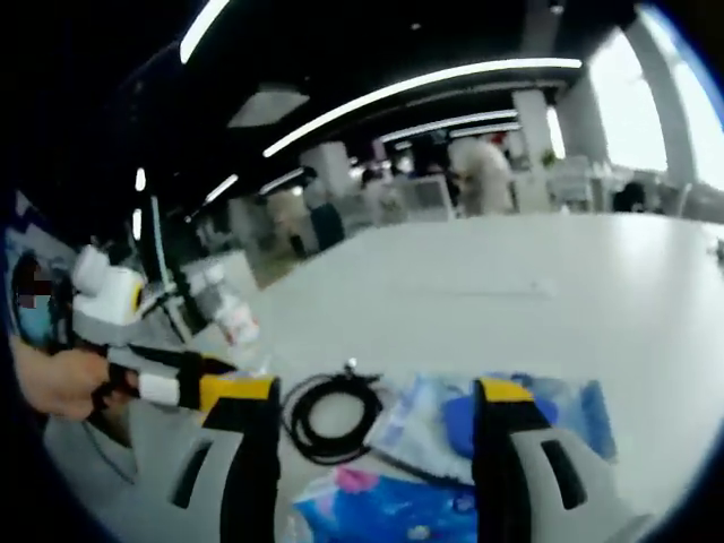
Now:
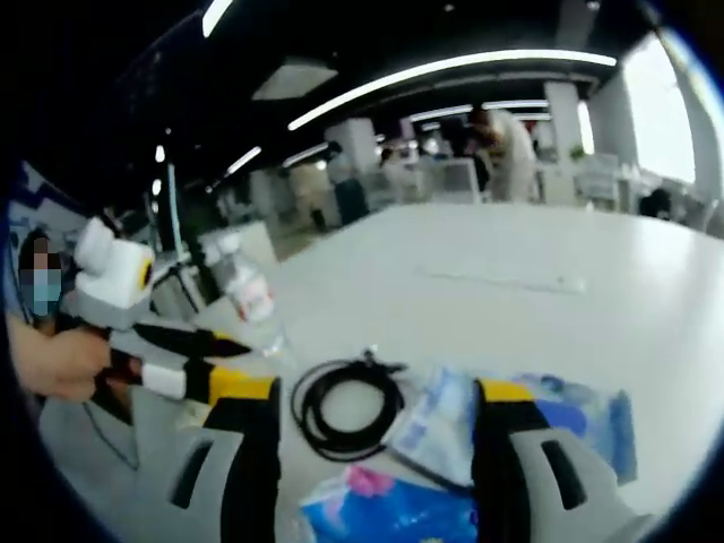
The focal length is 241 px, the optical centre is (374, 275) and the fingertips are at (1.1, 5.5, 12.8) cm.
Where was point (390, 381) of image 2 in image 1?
[370, 391]
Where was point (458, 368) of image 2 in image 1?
[431, 372]
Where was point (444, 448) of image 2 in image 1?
[421, 444]
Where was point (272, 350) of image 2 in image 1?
[259, 371]
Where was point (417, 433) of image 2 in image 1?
[396, 433]
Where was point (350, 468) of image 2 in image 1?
[336, 469]
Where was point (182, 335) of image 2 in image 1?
[172, 355]
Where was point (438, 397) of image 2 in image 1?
[413, 400]
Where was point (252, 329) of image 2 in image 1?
[241, 351]
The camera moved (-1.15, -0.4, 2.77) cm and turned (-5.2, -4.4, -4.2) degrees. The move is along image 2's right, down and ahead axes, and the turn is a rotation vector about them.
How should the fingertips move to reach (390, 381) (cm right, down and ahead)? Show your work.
Match in image 1: (370, 391)
Lens distortion: too large to triangulate
Estimated depth ≈ 22.5 cm
Right of the camera ≈ 1.6 cm
Down from the camera ≈ 10.6 cm
Offset = (right, down, depth) − fingertips = (1.6, 10.6, 22.5) − (1.1, 5.5, 12.8) = (0.5, 5.1, 9.7) cm
Between the fingers? no
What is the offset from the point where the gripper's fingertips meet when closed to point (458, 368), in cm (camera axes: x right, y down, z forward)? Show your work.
Match in image 1: (431, 372)
Lens distortion: too large to triangulate
Estimated depth ≈ 23.4 cm
Right of the camera ≈ 9.1 cm
Down from the camera ≈ 10.0 cm
Offset = (right, down, depth) − fingertips = (9.1, 10.0, 23.4) − (1.1, 5.5, 12.8) = (8.0, 4.5, 10.6) cm
Between the fingers? no
